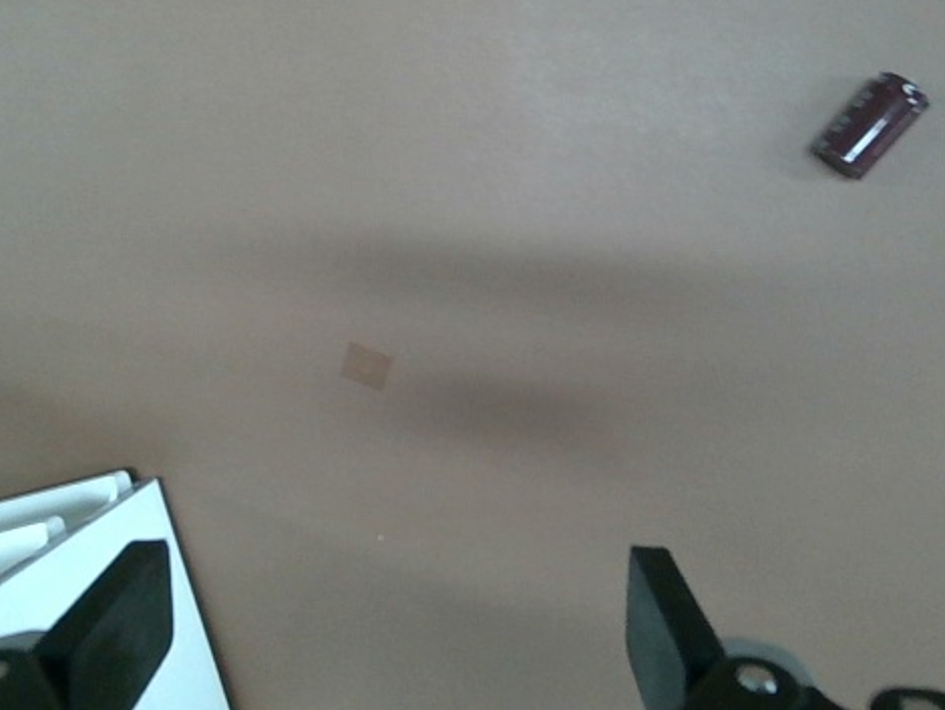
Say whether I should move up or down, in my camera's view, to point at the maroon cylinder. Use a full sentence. To line up on the maroon cylinder, the camera view shows the gripper should go up.
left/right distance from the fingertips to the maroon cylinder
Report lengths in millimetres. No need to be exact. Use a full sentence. Lining my fingers up with the maroon cylinder takes a sideways move of 235 millimeters right.
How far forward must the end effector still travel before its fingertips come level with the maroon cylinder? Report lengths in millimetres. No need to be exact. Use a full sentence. In the pointing direction, the distance still to close between the jaws and the maroon cylinder is 249 millimeters.
